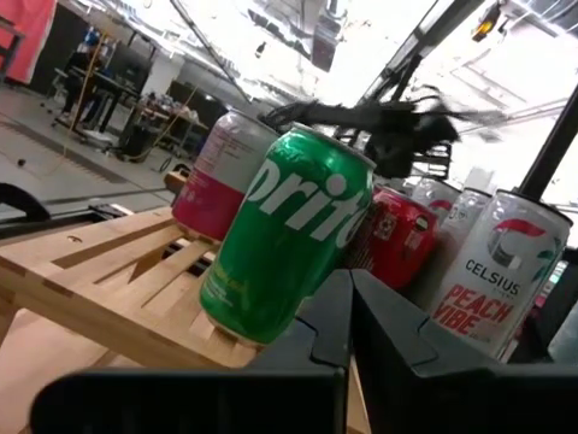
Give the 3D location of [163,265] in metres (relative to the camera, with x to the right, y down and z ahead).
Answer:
(-0.087, 0.034, 0.277)

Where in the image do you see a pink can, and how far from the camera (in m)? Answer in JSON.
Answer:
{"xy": [218, 175], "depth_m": 0.371}

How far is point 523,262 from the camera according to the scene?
0.804 feet

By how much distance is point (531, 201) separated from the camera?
25.2cm

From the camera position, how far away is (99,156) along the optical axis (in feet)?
17.729

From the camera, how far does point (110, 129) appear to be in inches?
229.15

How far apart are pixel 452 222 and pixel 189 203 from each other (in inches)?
9.41

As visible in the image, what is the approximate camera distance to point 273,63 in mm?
5550

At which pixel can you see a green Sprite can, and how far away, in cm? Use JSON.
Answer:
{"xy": [284, 235], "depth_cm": 20.6}

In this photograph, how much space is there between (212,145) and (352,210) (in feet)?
0.669

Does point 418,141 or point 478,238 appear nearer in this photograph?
point 478,238

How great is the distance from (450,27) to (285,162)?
2.771 m

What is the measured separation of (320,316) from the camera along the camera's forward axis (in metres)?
0.075

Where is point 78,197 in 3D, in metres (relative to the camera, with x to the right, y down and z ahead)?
(-1.865, -0.176, 3.598)

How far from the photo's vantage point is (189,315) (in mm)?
229

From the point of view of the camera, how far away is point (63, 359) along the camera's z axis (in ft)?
1.296

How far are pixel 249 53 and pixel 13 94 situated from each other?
3240 millimetres

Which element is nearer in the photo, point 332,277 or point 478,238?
point 332,277

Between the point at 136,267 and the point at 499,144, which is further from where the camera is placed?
the point at 499,144
